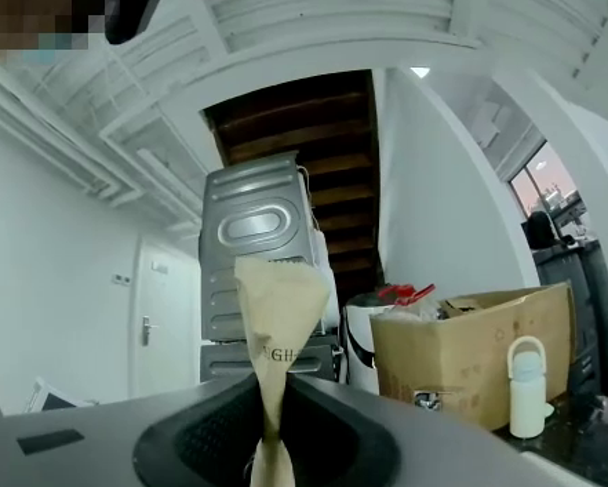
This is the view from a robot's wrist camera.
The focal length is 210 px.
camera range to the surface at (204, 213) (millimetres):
890
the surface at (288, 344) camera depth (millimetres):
84
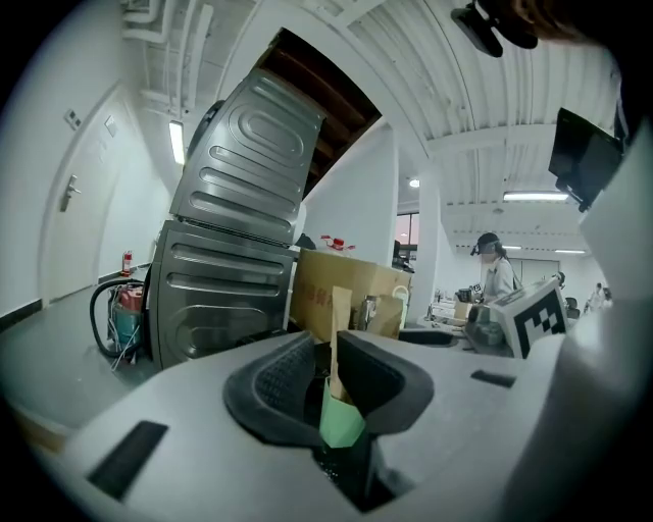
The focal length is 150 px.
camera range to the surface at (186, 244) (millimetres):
387
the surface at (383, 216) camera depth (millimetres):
1249
